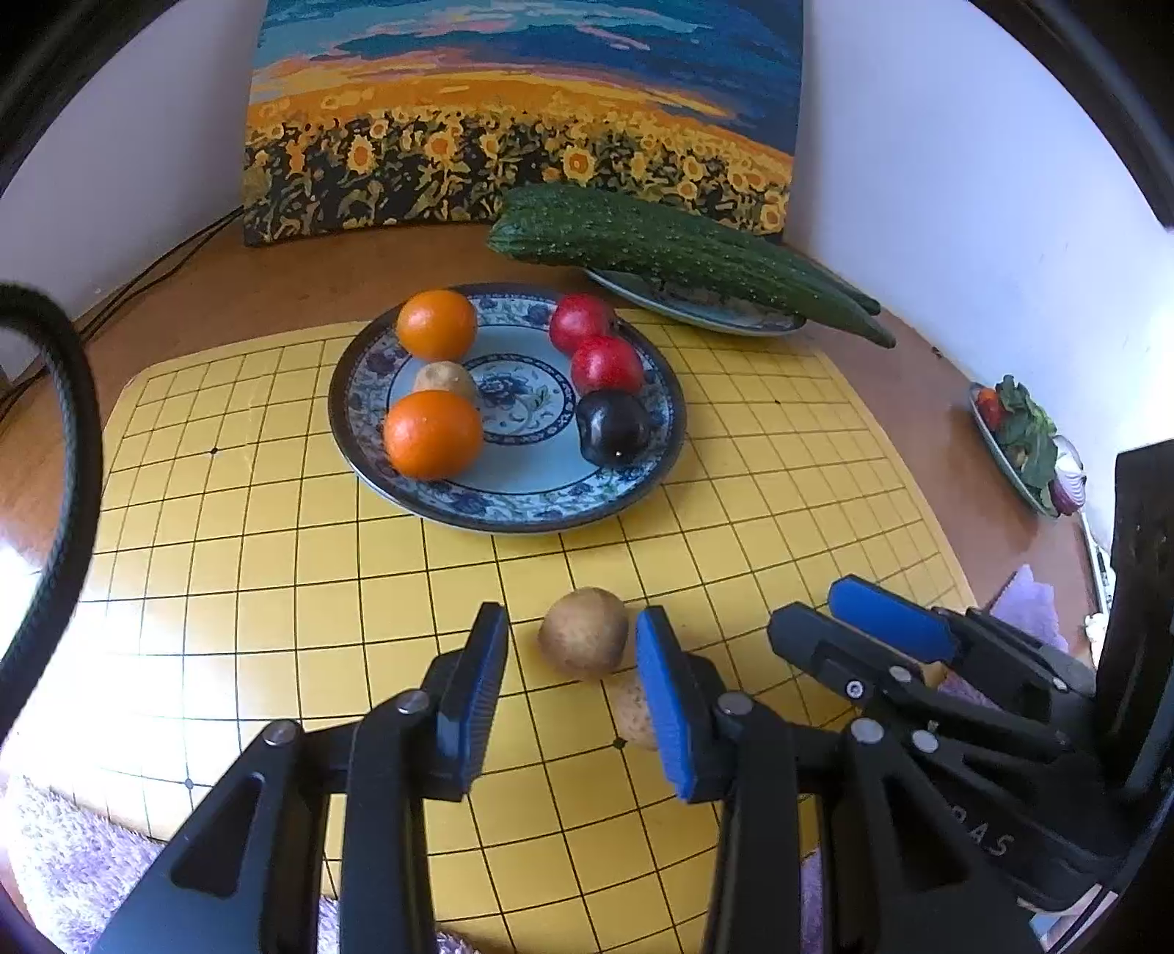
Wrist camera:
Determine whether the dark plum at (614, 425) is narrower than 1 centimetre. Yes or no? no
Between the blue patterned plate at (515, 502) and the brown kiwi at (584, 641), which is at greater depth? blue patterned plate
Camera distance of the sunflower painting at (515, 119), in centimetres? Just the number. 25.2
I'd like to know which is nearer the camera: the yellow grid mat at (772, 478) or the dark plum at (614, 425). dark plum
